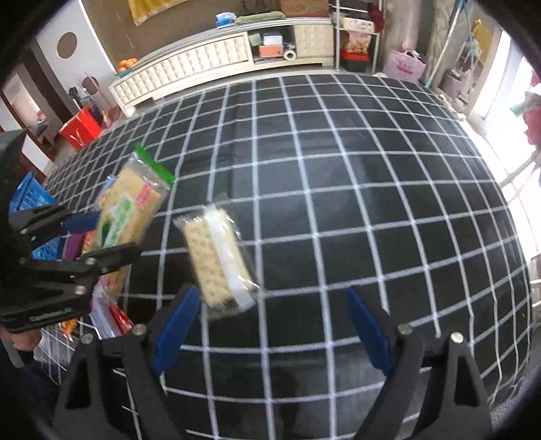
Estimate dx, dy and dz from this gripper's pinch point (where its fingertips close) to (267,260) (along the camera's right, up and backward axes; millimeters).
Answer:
(-4, 12, -41)

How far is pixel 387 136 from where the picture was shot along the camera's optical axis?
0.213 metres

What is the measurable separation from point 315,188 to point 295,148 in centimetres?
6.0

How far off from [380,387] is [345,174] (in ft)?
0.659

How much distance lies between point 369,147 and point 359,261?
0.452 ft

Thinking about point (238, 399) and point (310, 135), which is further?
point (310, 135)

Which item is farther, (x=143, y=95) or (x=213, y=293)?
(x=143, y=95)

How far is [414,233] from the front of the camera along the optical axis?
0.160 m

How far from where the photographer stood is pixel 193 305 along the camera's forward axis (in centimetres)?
9.9

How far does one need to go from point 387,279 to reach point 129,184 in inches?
8.46

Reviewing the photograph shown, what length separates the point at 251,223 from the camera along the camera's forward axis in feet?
0.613

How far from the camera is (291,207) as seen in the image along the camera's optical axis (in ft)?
0.617

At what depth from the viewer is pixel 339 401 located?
11.4cm

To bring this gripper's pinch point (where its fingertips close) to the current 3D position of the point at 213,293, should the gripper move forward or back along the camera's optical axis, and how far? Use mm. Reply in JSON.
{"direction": "forward", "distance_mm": 25}

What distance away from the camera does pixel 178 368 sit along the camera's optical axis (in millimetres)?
139

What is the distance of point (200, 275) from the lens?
160 millimetres

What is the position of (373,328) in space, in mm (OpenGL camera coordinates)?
(43, -41, -73)

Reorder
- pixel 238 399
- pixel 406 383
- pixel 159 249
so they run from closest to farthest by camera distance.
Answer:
pixel 406 383 → pixel 238 399 → pixel 159 249

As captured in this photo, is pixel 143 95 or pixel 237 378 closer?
pixel 237 378

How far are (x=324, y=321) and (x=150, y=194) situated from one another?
16.1 centimetres

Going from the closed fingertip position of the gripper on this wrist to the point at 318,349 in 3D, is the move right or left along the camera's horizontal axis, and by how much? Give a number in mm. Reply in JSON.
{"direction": "right", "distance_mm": 34}

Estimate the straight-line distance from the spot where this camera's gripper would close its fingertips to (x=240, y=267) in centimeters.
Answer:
4.1

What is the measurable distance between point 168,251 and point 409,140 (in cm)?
31.5

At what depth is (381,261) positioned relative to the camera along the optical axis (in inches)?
6.15

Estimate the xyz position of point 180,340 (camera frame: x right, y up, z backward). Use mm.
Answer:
(-42, -51, -80)

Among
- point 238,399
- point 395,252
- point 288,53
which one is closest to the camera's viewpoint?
point 238,399

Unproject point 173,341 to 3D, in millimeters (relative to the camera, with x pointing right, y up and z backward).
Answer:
(-43, -48, -74)
